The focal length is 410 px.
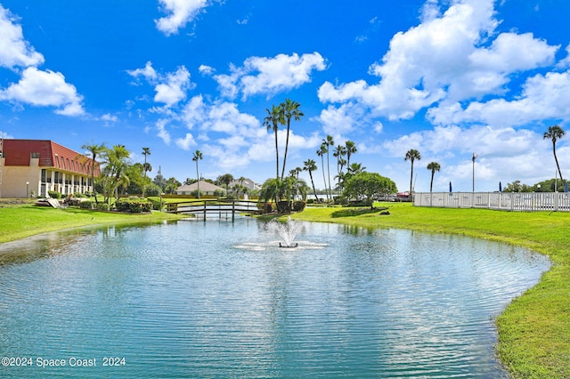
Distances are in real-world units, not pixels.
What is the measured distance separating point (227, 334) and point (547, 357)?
6.27 metres

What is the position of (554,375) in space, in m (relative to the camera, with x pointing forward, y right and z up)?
(6.65, 4.34, -3.01)

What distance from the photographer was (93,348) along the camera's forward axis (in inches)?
336

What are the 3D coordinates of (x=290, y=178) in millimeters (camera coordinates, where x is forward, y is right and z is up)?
(63500, 891, 1713)

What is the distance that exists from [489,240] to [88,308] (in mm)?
25033

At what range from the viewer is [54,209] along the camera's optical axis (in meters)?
49.0

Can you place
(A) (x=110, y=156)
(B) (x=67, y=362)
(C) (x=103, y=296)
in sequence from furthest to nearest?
(A) (x=110, y=156) > (C) (x=103, y=296) > (B) (x=67, y=362)

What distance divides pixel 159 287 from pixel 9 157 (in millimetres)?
67540

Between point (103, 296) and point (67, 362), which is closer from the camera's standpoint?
point (67, 362)

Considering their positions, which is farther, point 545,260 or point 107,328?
point 545,260

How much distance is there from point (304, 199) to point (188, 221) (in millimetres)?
19441

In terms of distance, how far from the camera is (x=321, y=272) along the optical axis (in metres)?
16.7

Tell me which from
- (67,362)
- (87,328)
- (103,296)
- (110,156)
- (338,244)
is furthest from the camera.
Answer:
(110,156)

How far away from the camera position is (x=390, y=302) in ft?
39.9

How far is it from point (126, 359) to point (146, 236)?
2520cm

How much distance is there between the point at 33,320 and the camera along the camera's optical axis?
10.2m

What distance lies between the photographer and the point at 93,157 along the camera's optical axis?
61219 millimetres

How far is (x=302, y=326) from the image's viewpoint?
9.91 meters

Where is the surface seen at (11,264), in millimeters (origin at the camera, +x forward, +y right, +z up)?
(18156, -12051, -3312)

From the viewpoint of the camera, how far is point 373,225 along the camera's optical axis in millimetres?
43719

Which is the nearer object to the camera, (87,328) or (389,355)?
(389,355)

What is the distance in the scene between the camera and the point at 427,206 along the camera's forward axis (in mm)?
53094

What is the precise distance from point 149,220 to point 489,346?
48396mm
